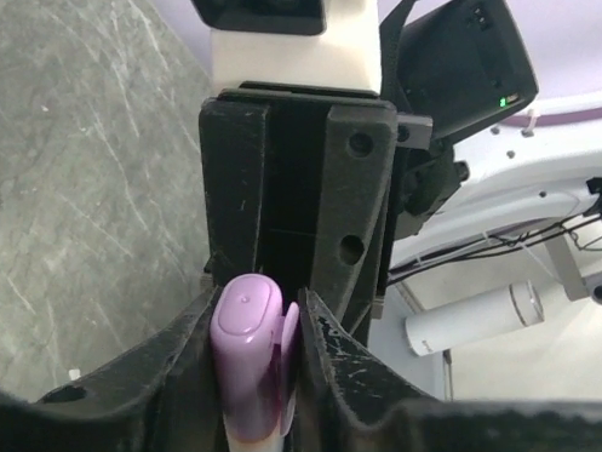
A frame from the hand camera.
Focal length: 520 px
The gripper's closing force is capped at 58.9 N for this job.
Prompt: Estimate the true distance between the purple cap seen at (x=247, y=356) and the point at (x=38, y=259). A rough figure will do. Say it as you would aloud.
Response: Thirty-one centimetres.

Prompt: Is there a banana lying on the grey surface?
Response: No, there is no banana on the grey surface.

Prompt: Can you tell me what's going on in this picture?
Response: A close-up wrist-camera view shows a black gripper at a pinkish-purple capped object, with a grey marked surface on the left and white equipment and black cables on the right.

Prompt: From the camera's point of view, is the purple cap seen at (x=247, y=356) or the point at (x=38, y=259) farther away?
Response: The point at (x=38, y=259).

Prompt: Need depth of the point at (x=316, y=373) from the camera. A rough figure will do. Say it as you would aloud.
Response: Nine centimetres.

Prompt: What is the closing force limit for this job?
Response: 58.9 N

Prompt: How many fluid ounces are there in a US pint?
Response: There are 16 US fluid ounces in a US pint.

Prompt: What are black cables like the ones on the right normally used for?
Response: Carrying power or signals

